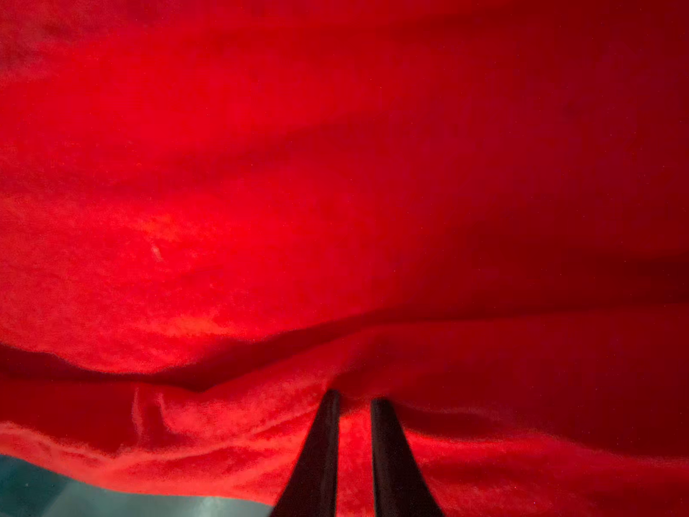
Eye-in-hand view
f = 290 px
What's the depth of the point at <380, 198> in this frame?
Answer: 68 mm.
How much distance separates the camera from the point at <112, 310>?
Answer: 104 mm.
Report the point-to-point distance between the point at <380, 198> and the point at <112, 310>.
Answer: 103 mm.
